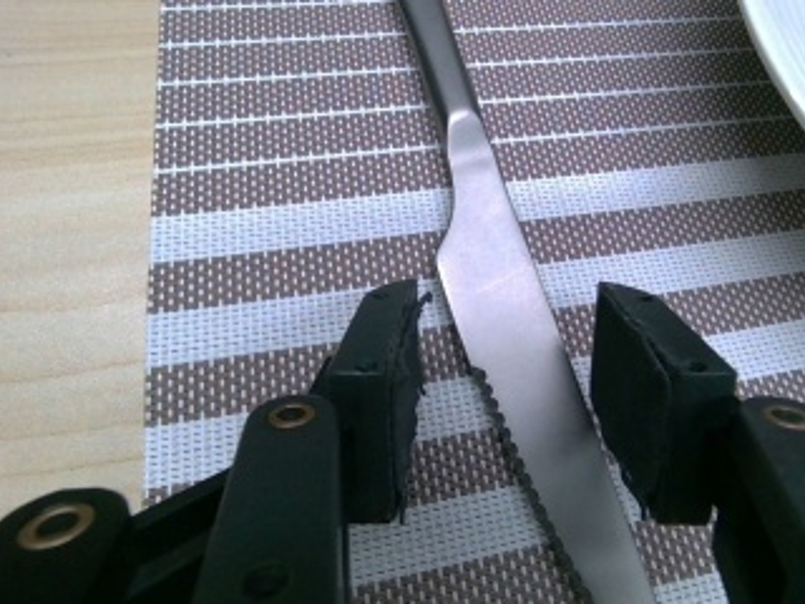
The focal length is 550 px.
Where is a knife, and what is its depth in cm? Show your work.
Location: (501, 310)
Opposite edges: (455, 326), (543, 294)
Apparent span = √((543 - 455)² + (326 - 294)²) = 94 px
True span ≈ 2.1 cm
Distance = focal length · true span / apparent span = 550 · 2.1 / 94 = 12.3 cm
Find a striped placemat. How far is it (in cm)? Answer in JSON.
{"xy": [680, 195], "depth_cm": 13.6}
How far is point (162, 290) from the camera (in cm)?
11.2
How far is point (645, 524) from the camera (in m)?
0.106
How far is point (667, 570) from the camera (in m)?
0.103
